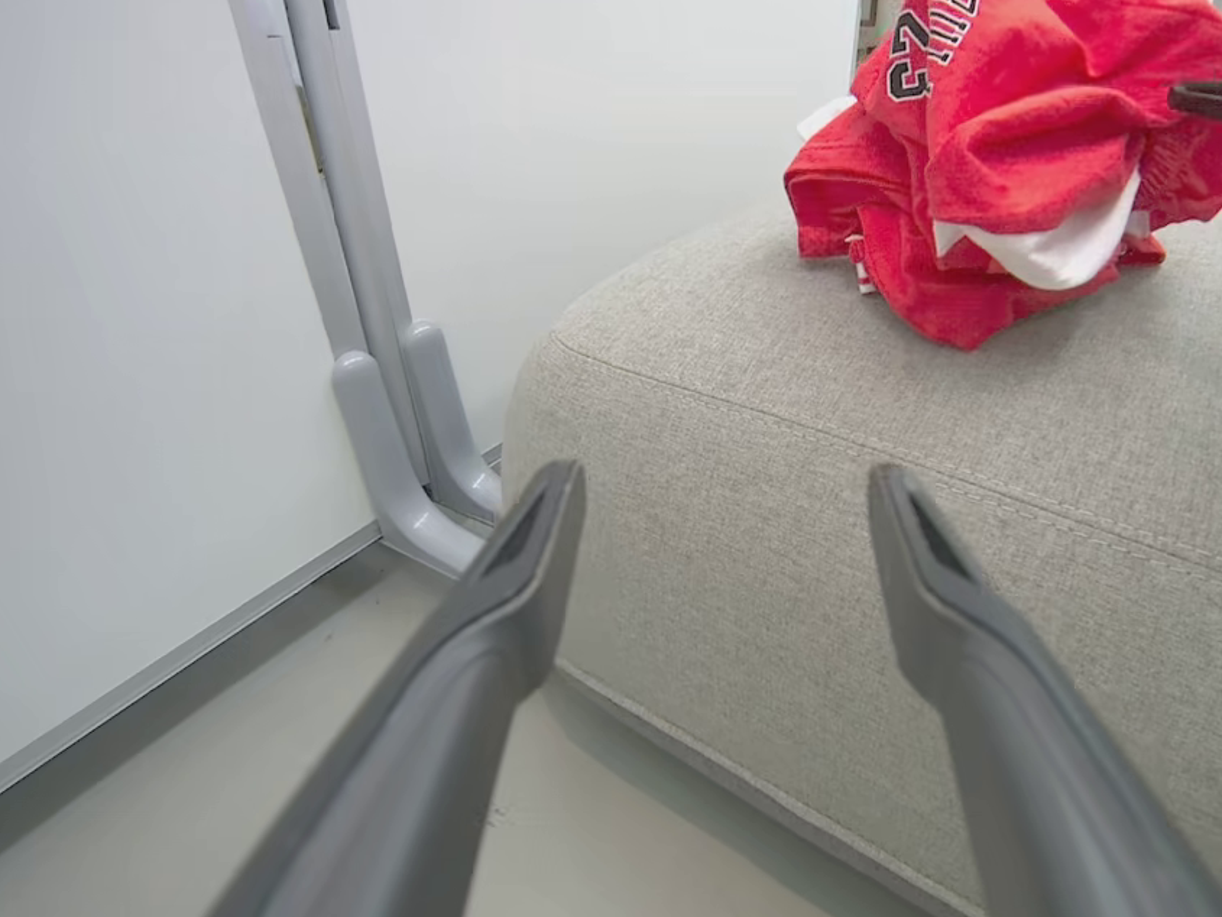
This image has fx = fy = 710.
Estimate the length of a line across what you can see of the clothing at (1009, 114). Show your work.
Actual span ≈ 15.5 cm
Opposite edges: (888, 33), (1174, 224)
Span in the image = √((1174 - 888)² + (224 - 33)²) = 344 px
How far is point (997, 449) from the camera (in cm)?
28.3
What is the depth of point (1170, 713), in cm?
24.2
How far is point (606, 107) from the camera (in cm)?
73.3
